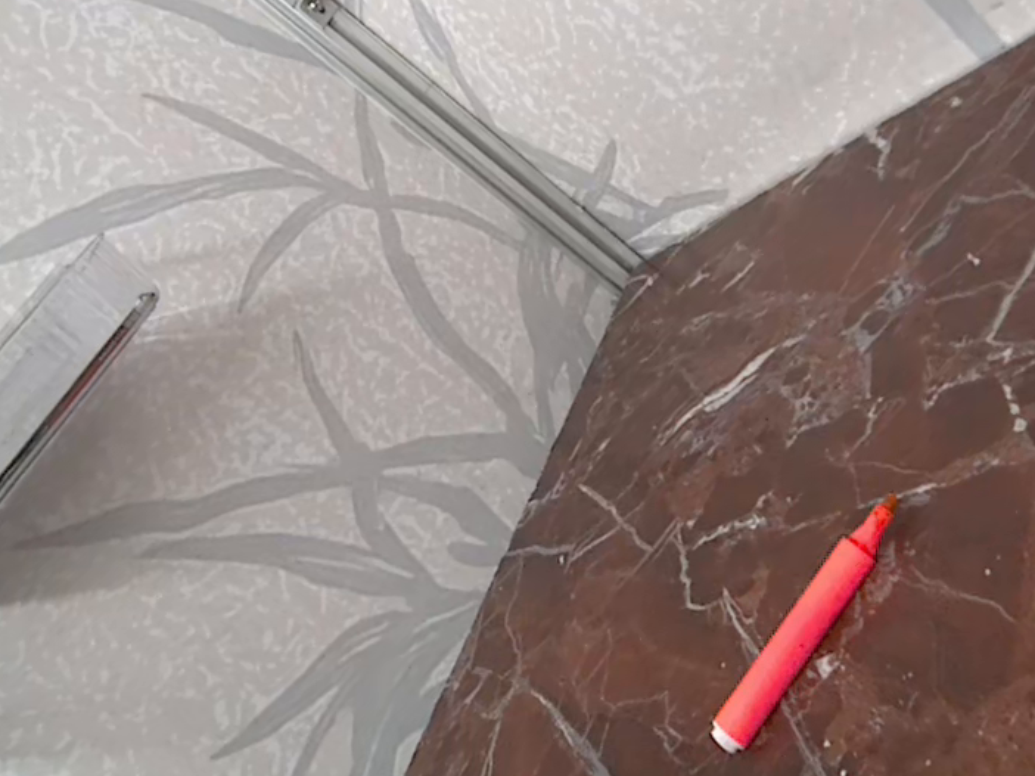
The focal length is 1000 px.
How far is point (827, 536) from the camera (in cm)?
46.3
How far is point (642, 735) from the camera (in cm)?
49.5
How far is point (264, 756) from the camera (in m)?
0.726
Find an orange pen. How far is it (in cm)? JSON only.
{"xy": [847, 564], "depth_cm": 42.2}
